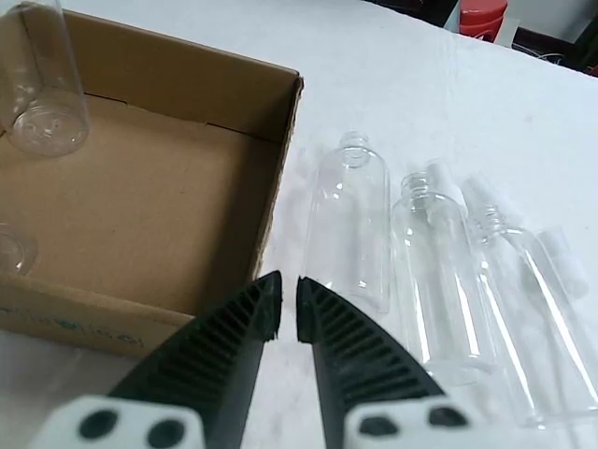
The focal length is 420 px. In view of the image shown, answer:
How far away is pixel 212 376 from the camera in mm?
89

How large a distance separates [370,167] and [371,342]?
0.185 m

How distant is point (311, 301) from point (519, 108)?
0.296 meters

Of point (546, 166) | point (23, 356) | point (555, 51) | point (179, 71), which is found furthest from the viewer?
point (555, 51)

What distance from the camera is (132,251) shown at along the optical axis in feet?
0.680

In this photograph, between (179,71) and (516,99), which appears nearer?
(179,71)

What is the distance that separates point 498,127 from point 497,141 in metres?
0.016

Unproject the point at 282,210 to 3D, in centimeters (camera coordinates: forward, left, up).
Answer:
(24.2, 0.7, 0.4)

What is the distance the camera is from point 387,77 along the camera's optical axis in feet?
1.091

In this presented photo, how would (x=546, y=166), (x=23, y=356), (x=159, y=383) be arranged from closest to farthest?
(x=159, y=383) < (x=23, y=356) < (x=546, y=166)

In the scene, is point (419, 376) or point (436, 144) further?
point (436, 144)

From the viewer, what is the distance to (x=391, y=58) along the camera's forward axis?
0.348m

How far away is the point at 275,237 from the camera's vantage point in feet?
0.757

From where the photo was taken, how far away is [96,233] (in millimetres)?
210

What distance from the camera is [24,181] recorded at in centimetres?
22.0

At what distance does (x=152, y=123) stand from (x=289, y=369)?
0.163 m

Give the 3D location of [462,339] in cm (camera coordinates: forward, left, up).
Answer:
(21.5, -8.5, -6.1)

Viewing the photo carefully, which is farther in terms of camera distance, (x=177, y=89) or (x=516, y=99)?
(x=516, y=99)

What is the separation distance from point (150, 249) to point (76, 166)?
67mm

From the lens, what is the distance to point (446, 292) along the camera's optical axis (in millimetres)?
229

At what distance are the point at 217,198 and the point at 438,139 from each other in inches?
6.48

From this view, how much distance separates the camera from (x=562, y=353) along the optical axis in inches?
8.67

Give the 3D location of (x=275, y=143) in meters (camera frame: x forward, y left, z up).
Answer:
(0.264, 0.012, 0.047)
